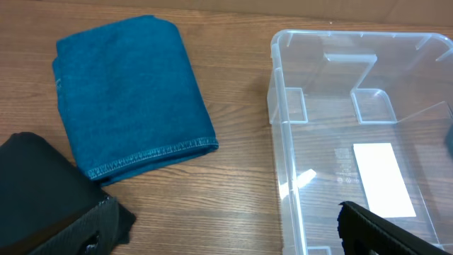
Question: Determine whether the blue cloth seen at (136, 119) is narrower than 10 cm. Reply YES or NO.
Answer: NO

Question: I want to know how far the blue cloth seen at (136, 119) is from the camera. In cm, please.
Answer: 36 cm

